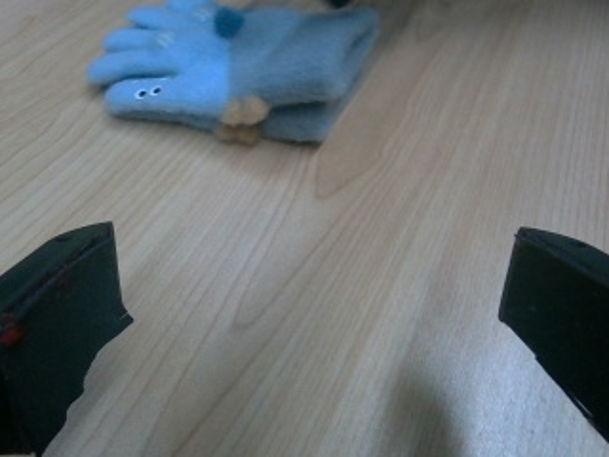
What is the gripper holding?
The gripper isn't holding anything; its jaws are open and empty.
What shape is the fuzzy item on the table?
Hand-shaped, with fingers
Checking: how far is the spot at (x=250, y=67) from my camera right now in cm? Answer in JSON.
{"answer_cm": 16.6}
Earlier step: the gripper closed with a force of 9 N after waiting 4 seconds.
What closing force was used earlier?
The gripper closed with a force of 9 N.
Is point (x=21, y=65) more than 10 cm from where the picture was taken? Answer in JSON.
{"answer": true}
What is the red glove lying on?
The glove is blue, not red, and it is lying on a wood-grain surface.
